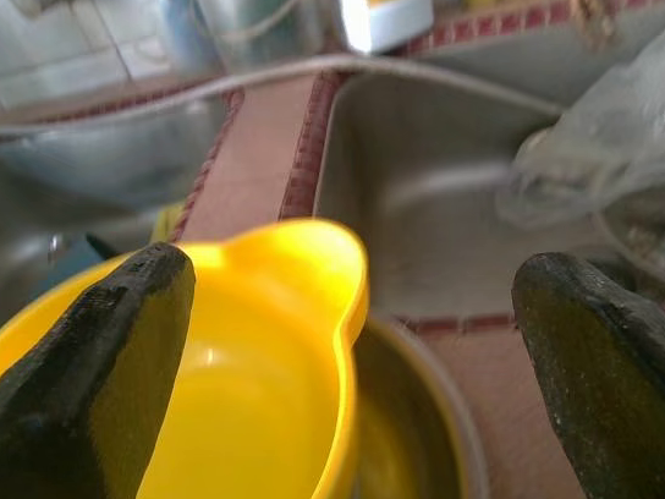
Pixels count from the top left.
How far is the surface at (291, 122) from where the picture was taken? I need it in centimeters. 36.5 cm
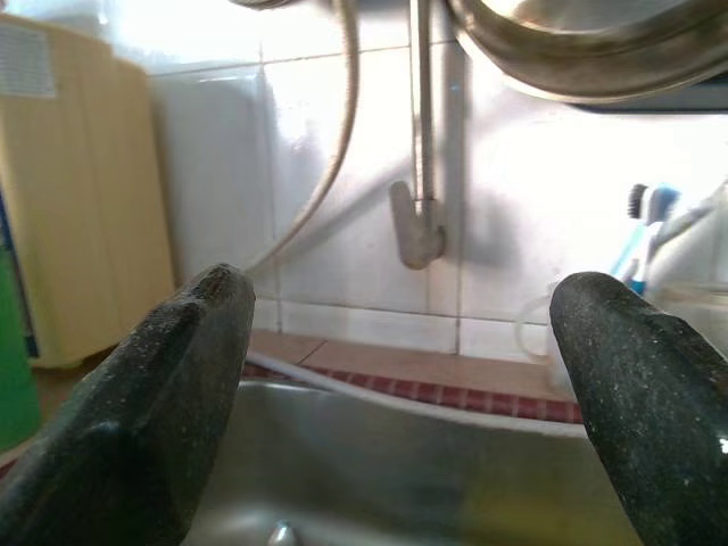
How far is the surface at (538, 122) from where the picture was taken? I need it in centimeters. 36.4 cm
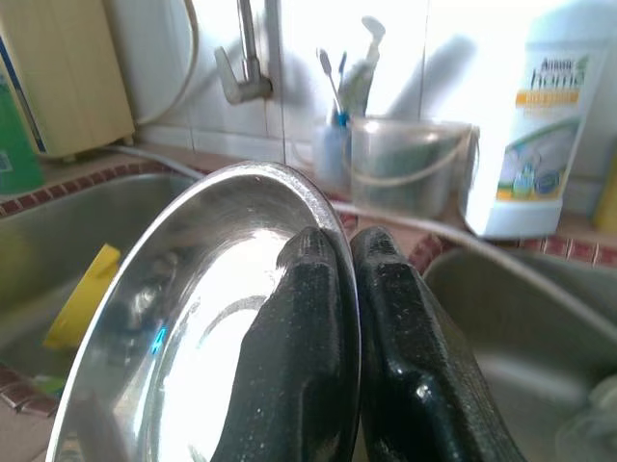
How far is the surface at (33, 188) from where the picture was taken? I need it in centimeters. 51.7 cm
